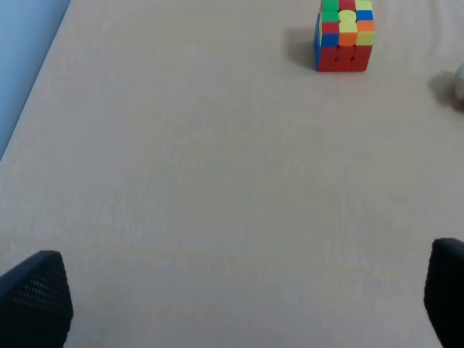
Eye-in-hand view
[INFO] end effector approach distance the cube at (344, 37): 14.9 inches
[INFO] left-right and up-down from the gripper's centerline to the cube at (344, 37): right 4.5 inches; up 0.8 inches
